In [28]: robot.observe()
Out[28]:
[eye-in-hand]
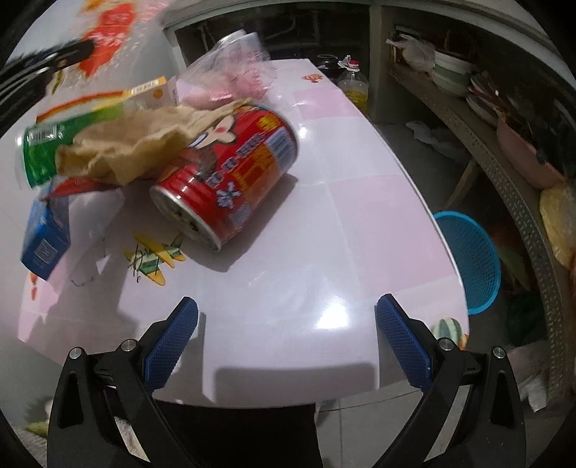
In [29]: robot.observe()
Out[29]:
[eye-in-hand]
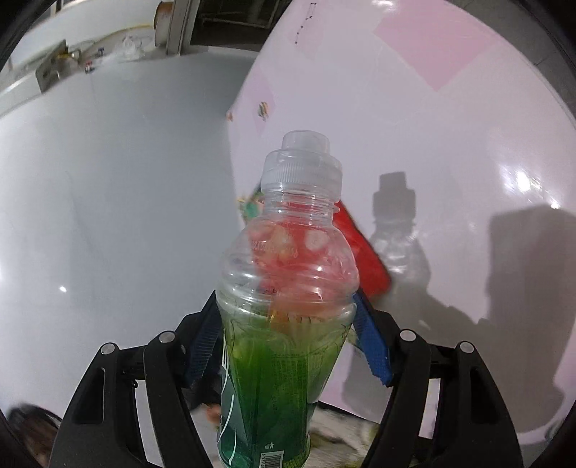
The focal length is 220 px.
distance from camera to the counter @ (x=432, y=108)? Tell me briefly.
Roughly 4.0 in from the viewpoint.
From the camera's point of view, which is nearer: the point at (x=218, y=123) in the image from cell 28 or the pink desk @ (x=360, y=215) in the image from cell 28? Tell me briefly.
Pretty sure it's the point at (x=218, y=123) in the image from cell 28.
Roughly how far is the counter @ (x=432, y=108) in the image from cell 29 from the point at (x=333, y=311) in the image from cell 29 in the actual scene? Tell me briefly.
That's roughly 5.4 in.
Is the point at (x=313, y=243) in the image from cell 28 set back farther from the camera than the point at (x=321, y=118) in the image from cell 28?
no
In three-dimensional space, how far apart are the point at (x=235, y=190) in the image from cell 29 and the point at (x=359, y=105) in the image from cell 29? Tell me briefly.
It comes to 19.7 in.
